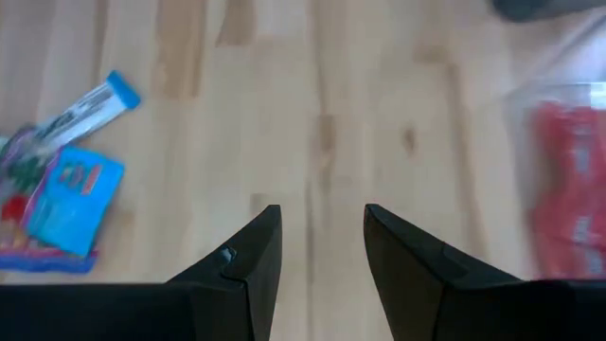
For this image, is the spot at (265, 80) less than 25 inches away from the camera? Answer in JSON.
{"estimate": true}
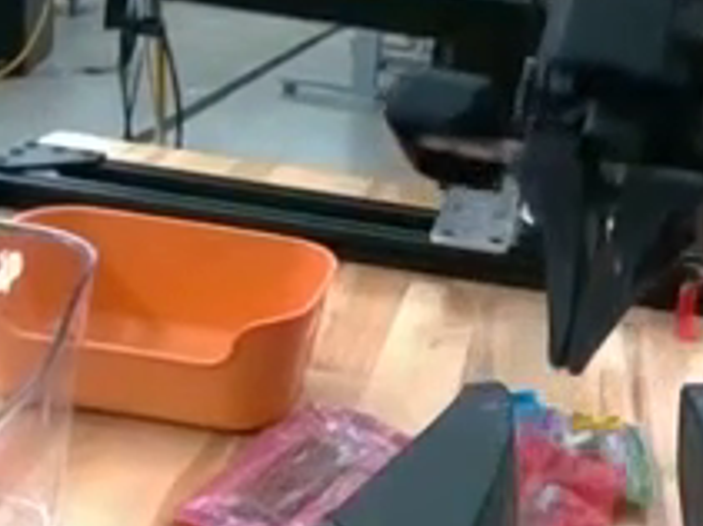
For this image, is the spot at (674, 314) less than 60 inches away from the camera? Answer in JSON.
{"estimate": true}
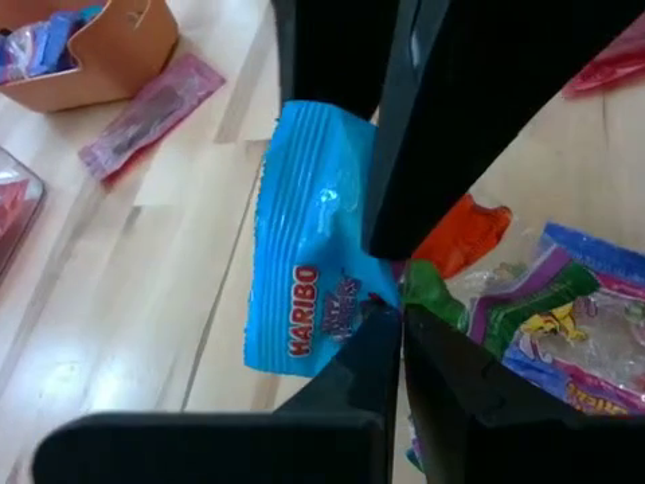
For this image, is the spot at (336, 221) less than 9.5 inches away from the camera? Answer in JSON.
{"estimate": true}
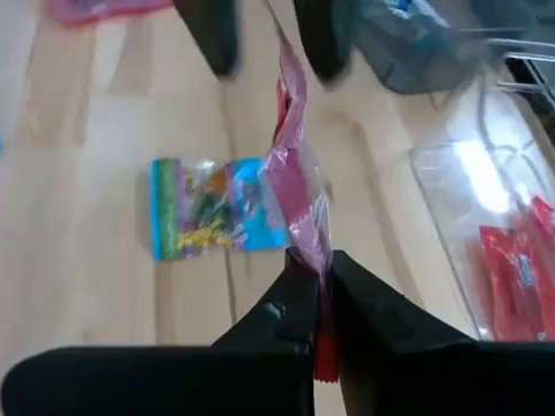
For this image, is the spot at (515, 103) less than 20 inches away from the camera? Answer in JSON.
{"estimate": true}
